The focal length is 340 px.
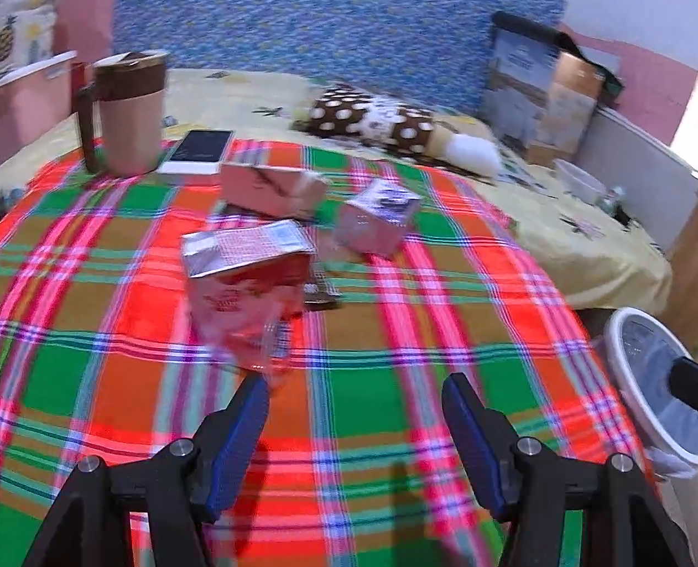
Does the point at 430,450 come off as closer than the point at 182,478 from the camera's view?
No

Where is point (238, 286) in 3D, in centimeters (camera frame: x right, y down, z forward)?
(-6.0, 0.2, 17.9)

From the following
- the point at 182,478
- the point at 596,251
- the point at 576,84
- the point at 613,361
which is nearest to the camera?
the point at 182,478

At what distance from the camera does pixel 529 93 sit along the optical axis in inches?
40.12

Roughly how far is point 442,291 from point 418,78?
1339 millimetres

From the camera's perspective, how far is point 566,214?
792mm

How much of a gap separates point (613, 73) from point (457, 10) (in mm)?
692

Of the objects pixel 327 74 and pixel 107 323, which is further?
pixel 327 74

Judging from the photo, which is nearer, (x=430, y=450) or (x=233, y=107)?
(x=430, y=450)

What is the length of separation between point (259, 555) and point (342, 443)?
0.074 meters

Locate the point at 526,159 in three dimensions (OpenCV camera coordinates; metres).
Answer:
(0.680, -0.482, 1.129)

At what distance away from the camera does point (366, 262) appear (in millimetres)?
282

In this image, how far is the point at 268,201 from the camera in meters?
0.279

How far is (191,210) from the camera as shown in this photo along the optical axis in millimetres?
279

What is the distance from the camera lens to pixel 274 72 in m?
1.149

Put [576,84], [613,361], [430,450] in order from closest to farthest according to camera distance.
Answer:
[430,450] < [613,361] < [576,84]

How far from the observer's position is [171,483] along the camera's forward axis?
0.059 m

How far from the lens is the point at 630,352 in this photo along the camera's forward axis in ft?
1.206

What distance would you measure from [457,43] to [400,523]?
1589 millimetres

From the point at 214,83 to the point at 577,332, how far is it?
120.3cm

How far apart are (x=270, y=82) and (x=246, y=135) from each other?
1.834ft

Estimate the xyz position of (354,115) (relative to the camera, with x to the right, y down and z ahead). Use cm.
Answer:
(1.1, -37.7, 70.4)

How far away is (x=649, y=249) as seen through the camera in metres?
0.797
